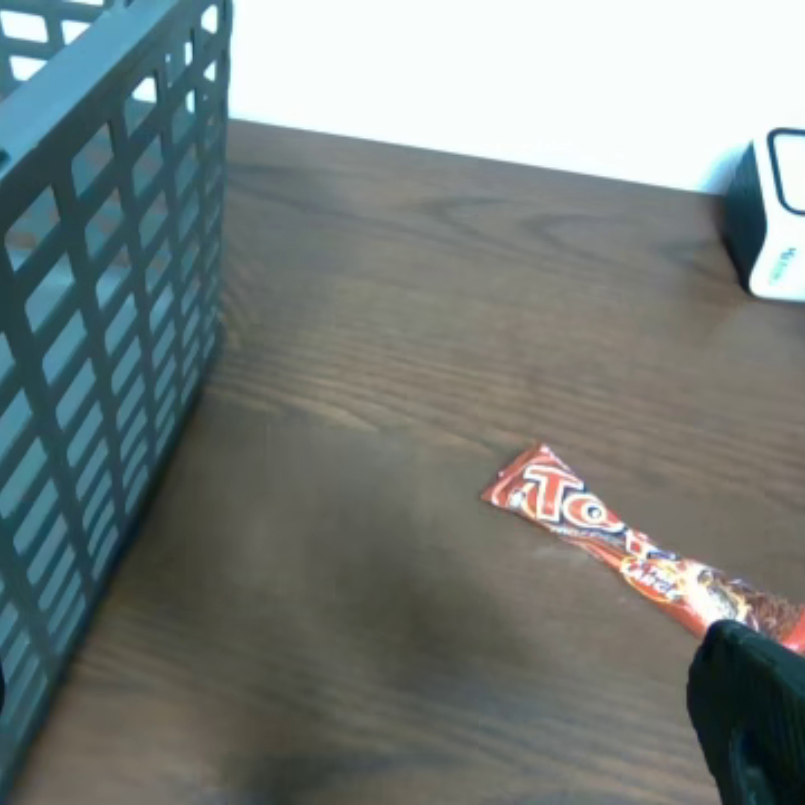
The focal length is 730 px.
Which direction, left or right, aligns the end effector with the small orange packet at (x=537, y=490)?
Answer: Right, I think.
What's the forward offset of the small orange packet from the fingertips along the tool axis?
Answer: Close to 0.279 meters.
